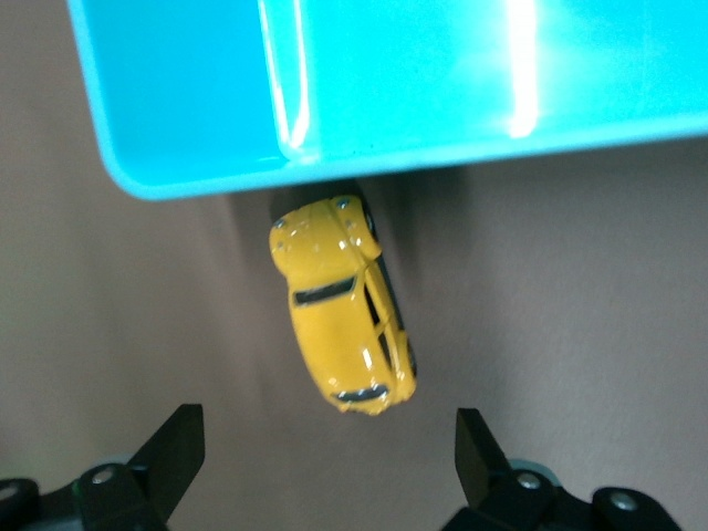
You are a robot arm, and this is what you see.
Operator: How far off is pixel x=580, y=495 from whoever took this picture in cm? Leave out the unit.
Robot: 21.9
Operator: how far away is pixel x=620, y=370 from the camera in this shot
Report lengths in cm. Leave out the unit.
Robot: 20.2
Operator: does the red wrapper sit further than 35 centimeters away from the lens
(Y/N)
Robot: no red wrapper visible
Operator: Find the small yellow beetle-shaped toy car and give the pixel.
Robot: x=341, y=312
